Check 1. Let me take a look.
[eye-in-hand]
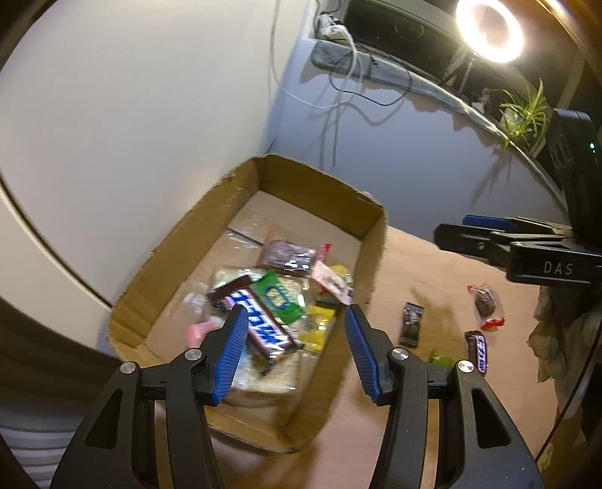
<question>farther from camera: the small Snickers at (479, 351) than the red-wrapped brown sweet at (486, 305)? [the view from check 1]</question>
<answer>no</answer>
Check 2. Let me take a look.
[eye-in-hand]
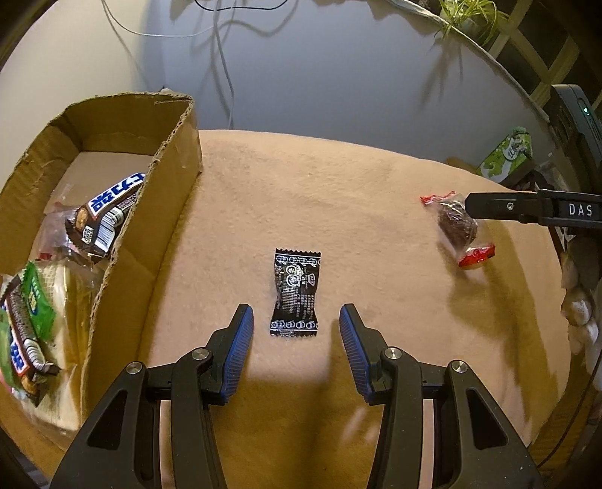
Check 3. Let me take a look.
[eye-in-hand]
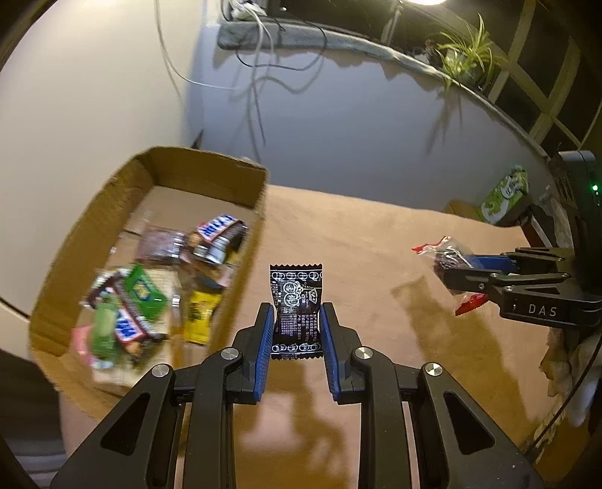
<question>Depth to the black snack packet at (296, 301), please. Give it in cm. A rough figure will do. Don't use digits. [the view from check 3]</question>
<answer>twelve centimetres</answer>
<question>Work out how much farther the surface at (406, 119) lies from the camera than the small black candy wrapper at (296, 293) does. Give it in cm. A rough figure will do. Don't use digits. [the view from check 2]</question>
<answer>forty-three centimetres</answer>
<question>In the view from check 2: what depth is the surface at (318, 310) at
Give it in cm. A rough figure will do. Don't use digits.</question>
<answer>fourteen centimetres</answer>
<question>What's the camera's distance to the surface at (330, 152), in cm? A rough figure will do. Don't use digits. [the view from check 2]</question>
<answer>nineteen centimetres</answer>
